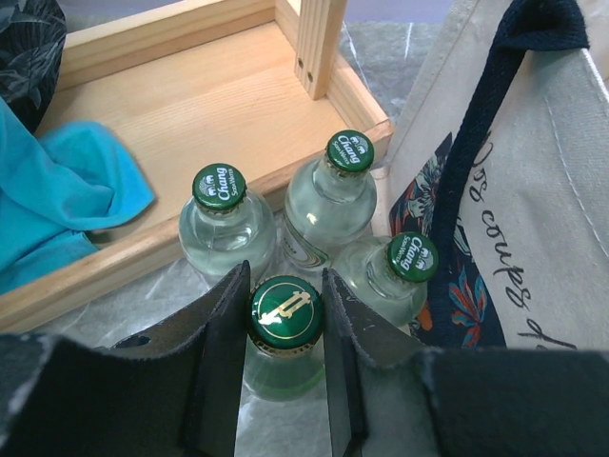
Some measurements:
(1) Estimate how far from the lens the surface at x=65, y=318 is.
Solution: 31.5 centimetres, roughly.
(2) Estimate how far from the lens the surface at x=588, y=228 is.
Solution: 12.8 centimetres, roughly.
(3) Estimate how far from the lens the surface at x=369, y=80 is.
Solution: 44.3 centimetres, roughly.
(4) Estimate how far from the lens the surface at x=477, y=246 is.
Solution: 20.0 centimetres, roughly.
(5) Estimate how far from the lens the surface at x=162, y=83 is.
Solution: 40.1 centimetres, roughly.
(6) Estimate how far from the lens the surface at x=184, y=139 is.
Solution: 38.1 centimetres, roughly.
